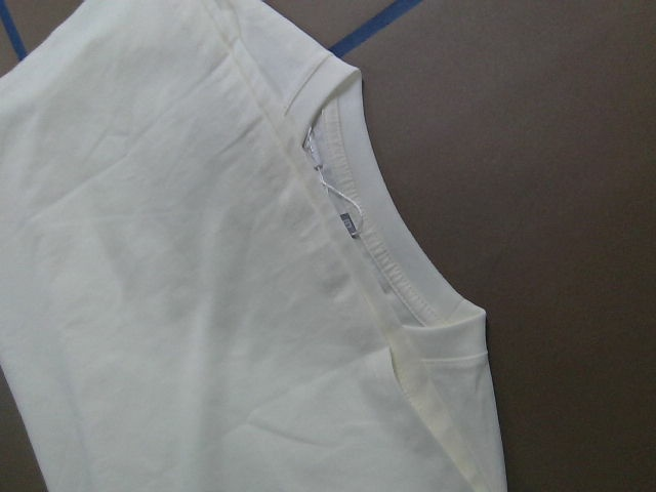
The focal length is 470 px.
Is pixel (396, 70) out past 60 centimetres from the camera? Format: JSON
Answer: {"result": false}
Is pixel (436, 202) out past 60 centimetres from the camera? Format: JSON
Answer: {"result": false}
Is pixel (544, 315) out past 53 centimetres from the camera? Format: JSON
Answer: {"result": false}
Is pixel (212, 183) out past 20 centimetres from the camera? Format: JSON
Answer: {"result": true}
Is pixel (144, 405) out past 12 centimetres from the camera? Format: JSON
Answer: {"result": true}
Is pixel (230, 191) out past 40 centimetres from the camera? Format: JSON
Answer: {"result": false}
